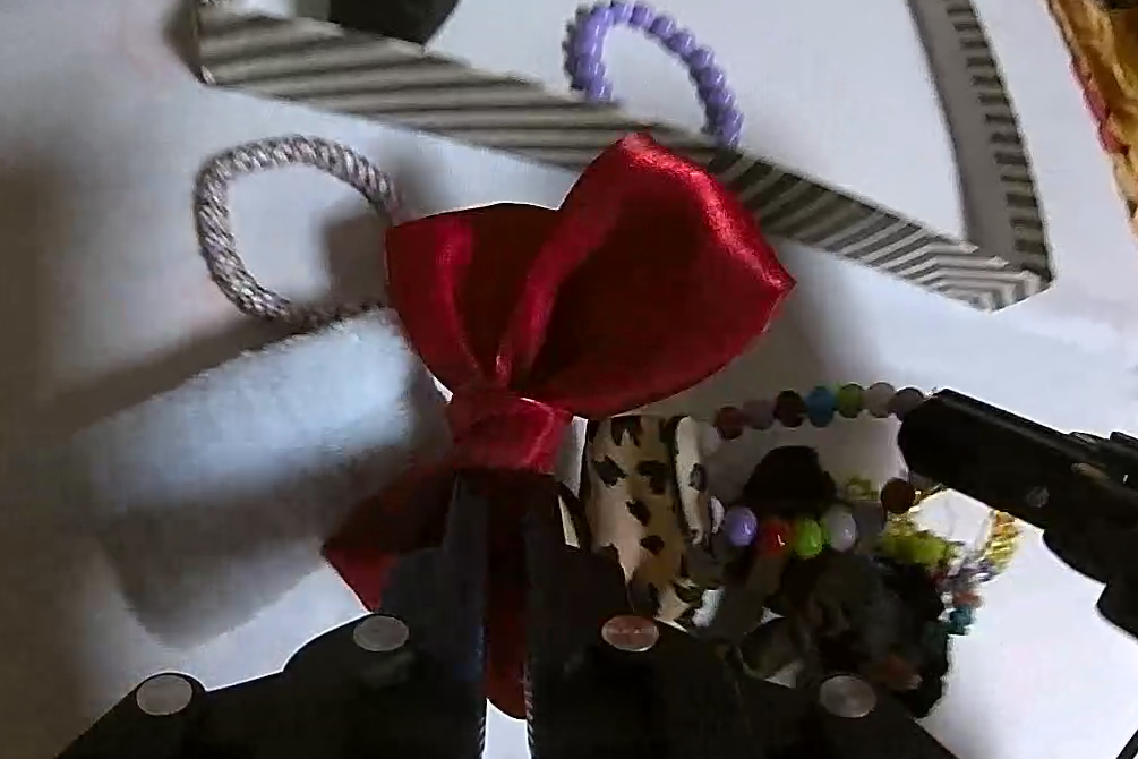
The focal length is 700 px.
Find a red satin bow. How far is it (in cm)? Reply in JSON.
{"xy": [598, 306], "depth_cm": 12.8}
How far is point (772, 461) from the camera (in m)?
0.184
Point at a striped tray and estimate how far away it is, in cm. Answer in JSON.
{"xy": [302, 60], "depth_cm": 16.8}
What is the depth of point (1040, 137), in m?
0.347
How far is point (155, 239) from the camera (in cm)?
16.5
